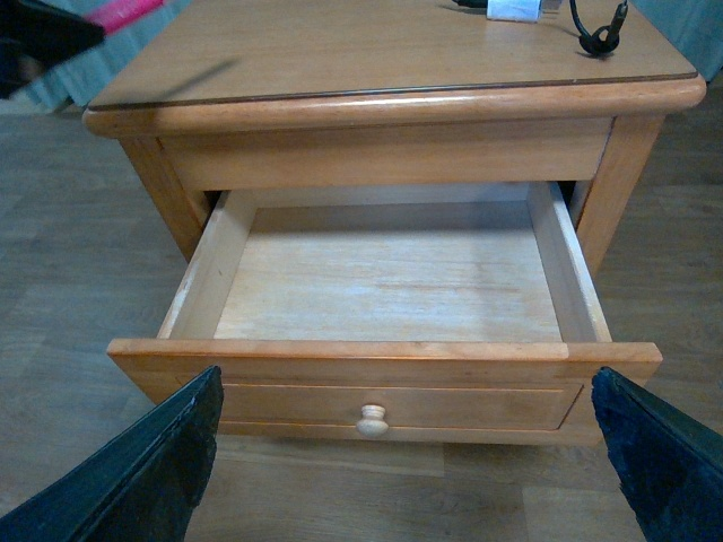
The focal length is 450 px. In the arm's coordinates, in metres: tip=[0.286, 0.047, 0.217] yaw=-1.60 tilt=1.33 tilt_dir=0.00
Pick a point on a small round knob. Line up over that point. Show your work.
Small round knob: pixel (373, 426)
Where the gripper would land: below the picture
Gap right in the picture ≈ -0.026 m
Gap up in the picture ≈ 0.102 m
Picture right, in the arm's axes = (cos(yaw), sin(yaw)) = (cos(-1.60), sin(-1.60)) = (-0.029, -1.000)
Picture up, in the arm's axes = (-sin(yaw), cos(yaw)) = (1.000, -0.029)
Move = gap right × picture right + gap up × picture up = -0.026 × (-0.029, -1.000) + 0.102 × (1.000, -0.029) = (0.103, 0.023) m
Goal = tip + move = (0.286, 0.047) + (0.103, 0.023) = (0.389, 0.070) m
Distance to move = √(0.103² + 0.023²) = 0.106 m
Lined up before the move (within 0.02 m)? 0.106 ≥ 0.02, so no
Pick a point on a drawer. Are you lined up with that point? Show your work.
Drawer: pixel (435, 307)
Where the gripper would land: below the picture
Gap right in the picture ≈ 0.033 m
Gap up in the picture ≈ 0.237 m
Picture right, in the arm's axes = (cos(yaw), sin(yaw)) = (cos(-1.60), sin(-1.60)) = (-0.029, -1.000)
Picture up, in the arm's axes = (-sin(yaw), cos(yaw)) = (1.000, -0.029)
Move = gap right × picture right + gap up × picture up = 0.033 × (-0.029, -1.000) + 0.237 × (1.000, -0.029) = (0.236, -0.040) m
Goal = tip + move = (0.286, 0.047) + (0.236, -0.040) = (0.522, 0.007) m
Distance to move = √(0.236² + (-0.040)²) = 0.239 m
Lined up (within 0.02 m)? 0.239 ≥ 0.02, so no
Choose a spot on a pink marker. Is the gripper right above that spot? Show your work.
Pink marker: pixel (116, 19)
Where the gripper would land: below the picture
Gap right in the picture ≈ -0.160 m
Gap up in the picture ≈ 0.250 m
Picture right, in the arm's axes = (cos(yaw), sin(yaw)) = (cos(-1.60), sin(-1.60)) = (-0.029, -1.000)
Picture up, in the arm's axes = (-sin(yaw), cos(yaw)) = (1.000, -0.029)
Move = gap right × picture right + gap up × picture up = -0.160 × (-0.029, -1.000) + 0.250 × (1.000, -0.029) = (0.255, 0.153) m
Goal = tip + move = (0.286, 0.047) + (0.255, 0.153) = (0.541, 0.200) m
Distance to move = √(0.255² + 0.153²) = 0.297 m
Lined up (within 0.02 m)? 0.297 ≥ 0.02, so no
